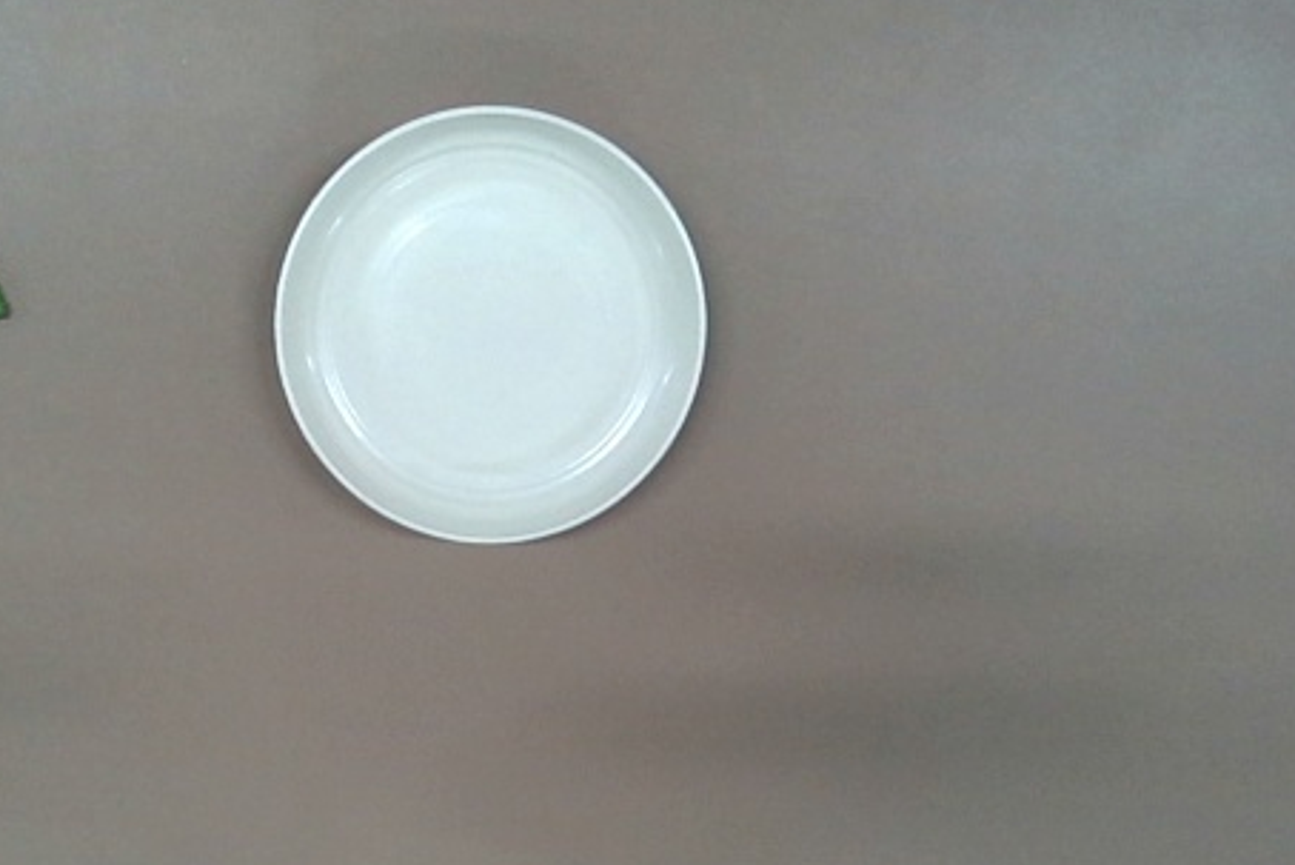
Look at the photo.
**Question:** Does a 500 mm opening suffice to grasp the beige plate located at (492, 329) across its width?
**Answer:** Yes.

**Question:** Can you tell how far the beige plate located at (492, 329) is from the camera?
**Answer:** 528 mm.

